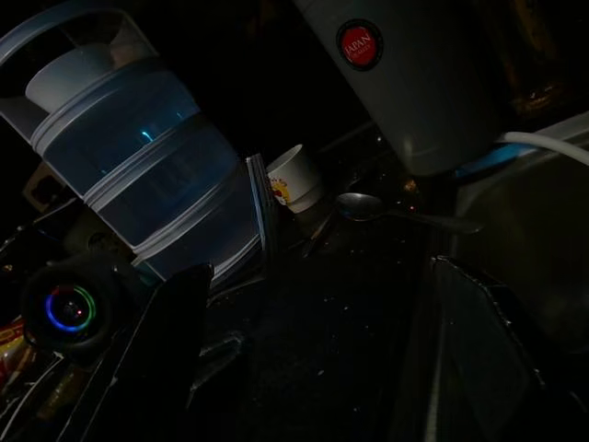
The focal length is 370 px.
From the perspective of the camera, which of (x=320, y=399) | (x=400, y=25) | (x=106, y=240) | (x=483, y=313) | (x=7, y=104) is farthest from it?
(x=106, y=240)

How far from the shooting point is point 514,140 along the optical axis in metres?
0.367

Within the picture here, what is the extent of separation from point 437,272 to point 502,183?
0.307m

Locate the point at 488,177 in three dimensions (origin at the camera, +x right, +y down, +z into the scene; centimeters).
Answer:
(20.0, -4.0, 38.1)

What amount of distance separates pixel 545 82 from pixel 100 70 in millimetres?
529

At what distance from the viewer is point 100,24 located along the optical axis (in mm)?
499

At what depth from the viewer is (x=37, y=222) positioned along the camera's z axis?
69.0 centimetres

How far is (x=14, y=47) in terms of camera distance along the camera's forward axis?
43.5cm

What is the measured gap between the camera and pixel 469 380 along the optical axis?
8.5 cm

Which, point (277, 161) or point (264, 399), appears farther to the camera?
point (277, 161)

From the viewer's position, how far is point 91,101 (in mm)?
482

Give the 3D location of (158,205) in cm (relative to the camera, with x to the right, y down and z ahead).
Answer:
(-20.3, -1.4, 54.8)

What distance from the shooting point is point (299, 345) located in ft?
1.012

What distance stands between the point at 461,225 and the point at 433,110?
119 millimetres

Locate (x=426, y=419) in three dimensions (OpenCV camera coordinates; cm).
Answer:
(7.8, 12.1, 21.7)

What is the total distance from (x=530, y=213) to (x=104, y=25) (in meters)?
0.573

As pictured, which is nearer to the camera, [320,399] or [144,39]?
[320,399]

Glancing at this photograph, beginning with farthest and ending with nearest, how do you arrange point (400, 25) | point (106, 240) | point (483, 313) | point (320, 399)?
point (106, 240)
point (400, 25)
point (320, 399)
point (483, 313)

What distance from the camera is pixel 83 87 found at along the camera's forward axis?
484 mm

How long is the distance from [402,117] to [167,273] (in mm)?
417

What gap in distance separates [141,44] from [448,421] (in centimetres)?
57.7

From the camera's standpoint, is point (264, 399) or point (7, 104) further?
point (7, 104)

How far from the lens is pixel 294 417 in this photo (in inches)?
9.87
